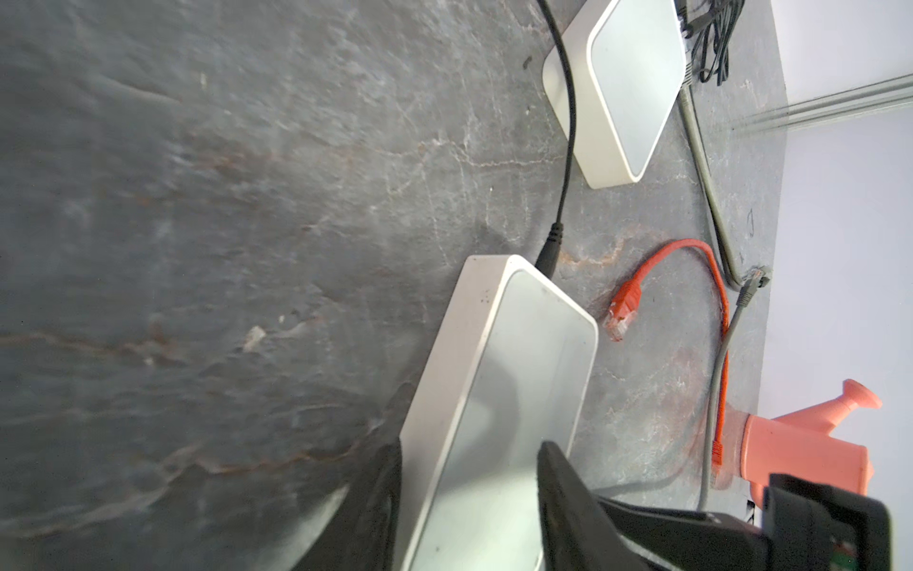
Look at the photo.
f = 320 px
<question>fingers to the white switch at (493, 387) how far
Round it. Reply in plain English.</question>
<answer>Straight-line range from the fingertips to the white switch at (493, 387): 0.02 m.</answer>
